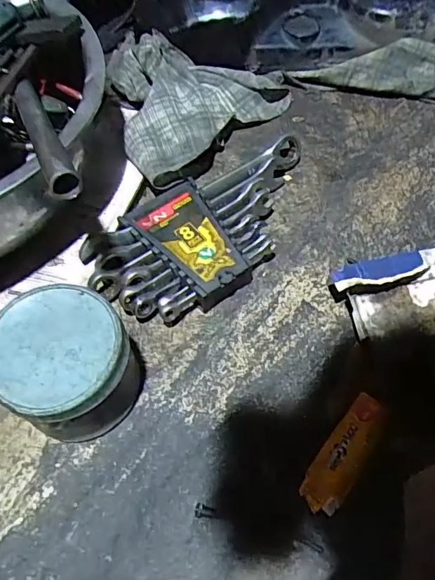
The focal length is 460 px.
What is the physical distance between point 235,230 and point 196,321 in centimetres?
10.2

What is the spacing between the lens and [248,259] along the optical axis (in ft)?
1.477

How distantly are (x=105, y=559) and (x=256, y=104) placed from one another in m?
0.527

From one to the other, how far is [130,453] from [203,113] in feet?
1.228

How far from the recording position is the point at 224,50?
0.589 m

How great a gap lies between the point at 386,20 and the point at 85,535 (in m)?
0.670

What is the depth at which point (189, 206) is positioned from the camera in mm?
484

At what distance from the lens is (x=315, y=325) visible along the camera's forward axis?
462 millimetres

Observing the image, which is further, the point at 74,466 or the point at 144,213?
the point at 144,213

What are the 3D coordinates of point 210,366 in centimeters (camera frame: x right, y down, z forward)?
(-0.6, 7.2, 43.3)

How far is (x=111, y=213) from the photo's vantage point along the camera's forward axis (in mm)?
496

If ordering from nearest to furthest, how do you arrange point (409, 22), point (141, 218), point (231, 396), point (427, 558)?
1. point (427, 558)
2. point (231, 396)
3. point (141, 218)
4. point (409, 22)

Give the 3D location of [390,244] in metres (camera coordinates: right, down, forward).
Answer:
(0.192, -0.050, 0.511)

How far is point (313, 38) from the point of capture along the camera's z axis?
616 mm

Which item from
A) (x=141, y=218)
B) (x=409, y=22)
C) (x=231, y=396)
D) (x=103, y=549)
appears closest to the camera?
(x=103, y=549)

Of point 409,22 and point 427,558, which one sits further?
point 409,22

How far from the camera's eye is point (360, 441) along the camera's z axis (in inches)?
16.71

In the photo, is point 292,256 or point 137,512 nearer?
point 137,512

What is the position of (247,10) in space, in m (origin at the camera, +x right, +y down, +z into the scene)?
(0.038, -0.355, 0.583)

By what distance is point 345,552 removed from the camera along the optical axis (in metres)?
0.391

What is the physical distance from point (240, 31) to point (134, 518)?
22.28 inches

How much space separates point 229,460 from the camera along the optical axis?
0.414 m

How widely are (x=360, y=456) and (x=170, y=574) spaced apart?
191 mm
